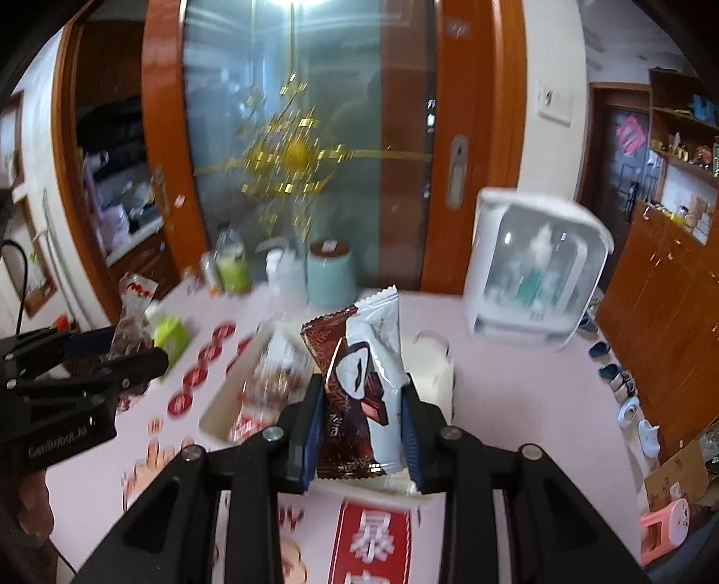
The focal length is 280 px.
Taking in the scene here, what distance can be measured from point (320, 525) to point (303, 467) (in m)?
0.313

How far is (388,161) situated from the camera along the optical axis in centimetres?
53.0

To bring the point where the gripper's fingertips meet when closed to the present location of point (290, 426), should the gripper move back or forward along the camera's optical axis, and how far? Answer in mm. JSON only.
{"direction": "back", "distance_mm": 46}

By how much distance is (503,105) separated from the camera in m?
0.373

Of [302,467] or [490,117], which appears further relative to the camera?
[490,117]

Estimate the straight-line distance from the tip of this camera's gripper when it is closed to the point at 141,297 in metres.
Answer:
0.143

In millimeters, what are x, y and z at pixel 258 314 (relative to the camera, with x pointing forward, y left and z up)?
(612, 238, -12)

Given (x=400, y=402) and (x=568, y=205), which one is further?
(x=568, y=205)

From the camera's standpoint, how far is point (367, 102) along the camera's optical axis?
0.452 meters

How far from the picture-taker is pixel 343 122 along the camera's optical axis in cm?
48.2

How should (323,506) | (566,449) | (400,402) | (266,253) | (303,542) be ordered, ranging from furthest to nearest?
(266,253) > (566,449) > (323,506) > (303,542) > (400,402)

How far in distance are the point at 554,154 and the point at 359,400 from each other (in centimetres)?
63.3

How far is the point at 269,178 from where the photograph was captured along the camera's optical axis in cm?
57.9

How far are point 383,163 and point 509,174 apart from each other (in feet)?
0.894

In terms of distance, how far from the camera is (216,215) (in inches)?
25.46

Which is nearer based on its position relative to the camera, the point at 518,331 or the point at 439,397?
the point at 439,397

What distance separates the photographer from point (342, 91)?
43.9 centimetres

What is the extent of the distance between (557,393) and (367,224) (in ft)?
1.843

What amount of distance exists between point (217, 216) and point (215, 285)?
0.190m

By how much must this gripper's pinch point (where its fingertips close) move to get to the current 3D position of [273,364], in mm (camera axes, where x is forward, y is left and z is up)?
(285, 138, -50)

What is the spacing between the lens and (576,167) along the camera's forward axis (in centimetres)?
40.9

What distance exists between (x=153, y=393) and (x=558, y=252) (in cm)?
82.6

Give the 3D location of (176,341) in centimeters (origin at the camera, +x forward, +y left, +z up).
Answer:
(48.7, 39.1, -6.9)

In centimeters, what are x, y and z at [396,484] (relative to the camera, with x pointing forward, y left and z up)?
(29.8, -4.6, -22.4)

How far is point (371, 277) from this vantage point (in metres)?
0.724

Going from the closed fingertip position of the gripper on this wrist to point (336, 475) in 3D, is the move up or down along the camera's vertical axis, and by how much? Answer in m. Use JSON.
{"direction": "down", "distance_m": 0.035}

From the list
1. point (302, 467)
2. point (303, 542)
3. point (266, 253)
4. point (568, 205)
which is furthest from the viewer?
point (266, 253)
